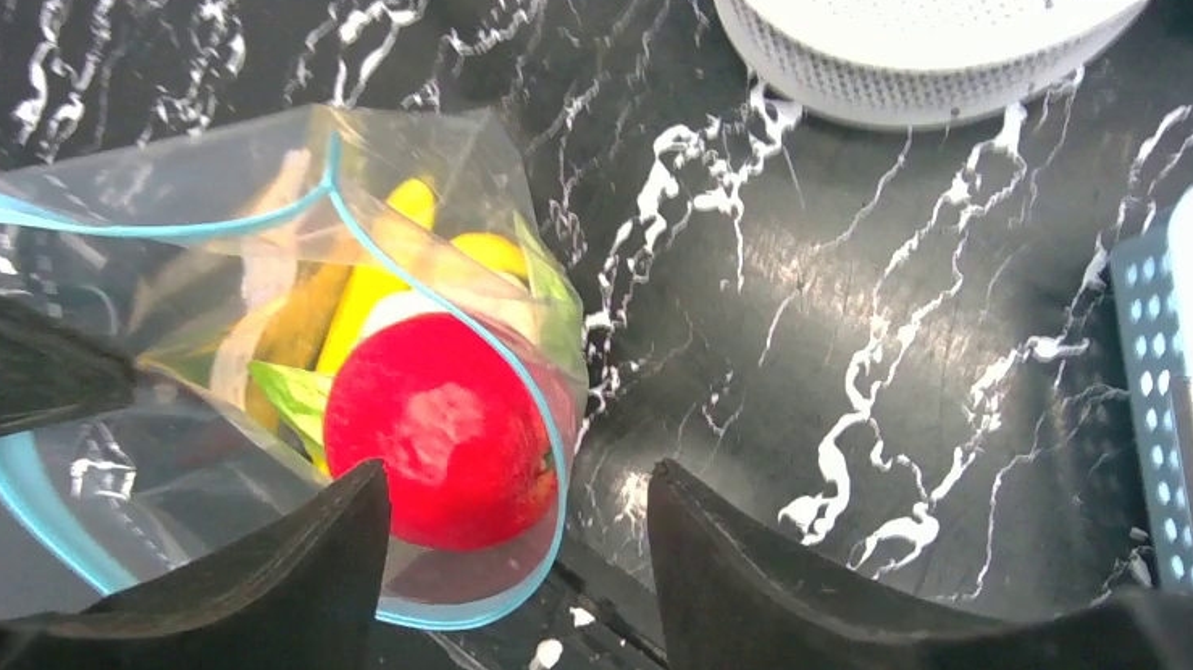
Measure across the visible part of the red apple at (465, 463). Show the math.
Physical size ≈ 7.5 cm
Opposite edges: (351, 352), (529, 525)
Apparent size = sqrt((529 - 351)^2 + (525 - 352)^2) = 248 px
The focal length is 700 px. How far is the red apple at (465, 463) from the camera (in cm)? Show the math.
Distance from the camera = focal length * physical size / apparent size = 700 * 7.5 / 248 = 21.2 cm
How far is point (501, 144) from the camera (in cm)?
39.6
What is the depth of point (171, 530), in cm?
20.1
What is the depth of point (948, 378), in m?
0.32
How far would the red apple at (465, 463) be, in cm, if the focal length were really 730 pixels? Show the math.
Distance from the camera = focal length * physical size / apparent size = 730 * 7.5 / 248 = 22.1 cm
